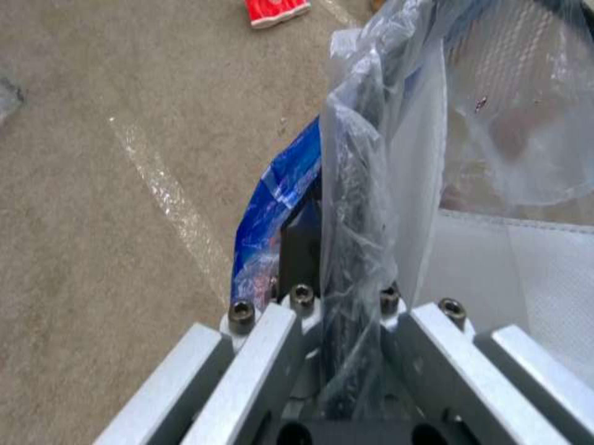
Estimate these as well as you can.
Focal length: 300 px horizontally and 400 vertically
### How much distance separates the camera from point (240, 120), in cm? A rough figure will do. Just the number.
58

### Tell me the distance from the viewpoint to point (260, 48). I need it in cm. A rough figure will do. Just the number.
67

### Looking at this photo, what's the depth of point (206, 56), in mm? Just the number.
641

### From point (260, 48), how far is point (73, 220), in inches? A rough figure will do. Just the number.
17

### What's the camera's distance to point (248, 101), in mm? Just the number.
607

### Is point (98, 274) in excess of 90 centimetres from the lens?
No.

